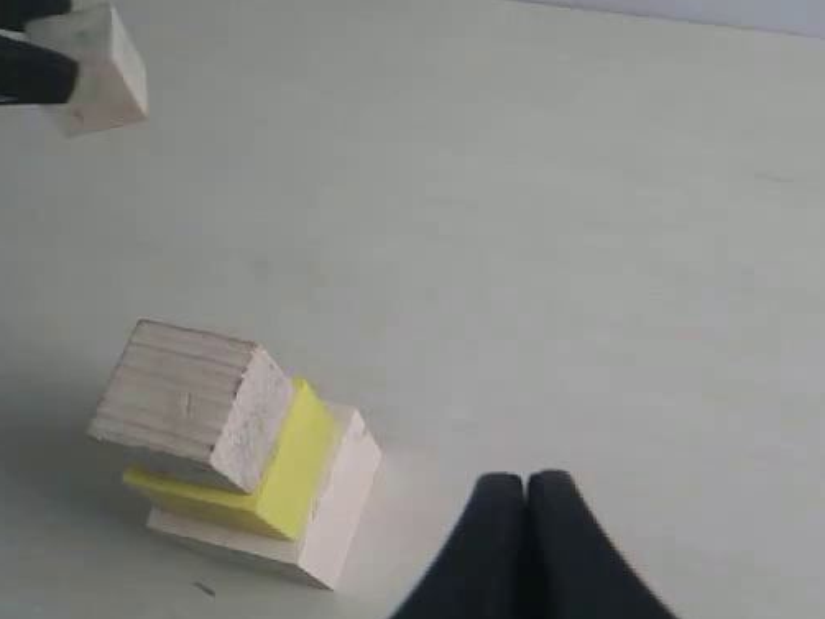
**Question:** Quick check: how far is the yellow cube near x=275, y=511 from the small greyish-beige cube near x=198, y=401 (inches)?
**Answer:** 3.0

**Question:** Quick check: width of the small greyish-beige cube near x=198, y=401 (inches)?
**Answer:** 2.6

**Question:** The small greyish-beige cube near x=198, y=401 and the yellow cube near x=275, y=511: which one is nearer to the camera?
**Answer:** small greyish-beige cube

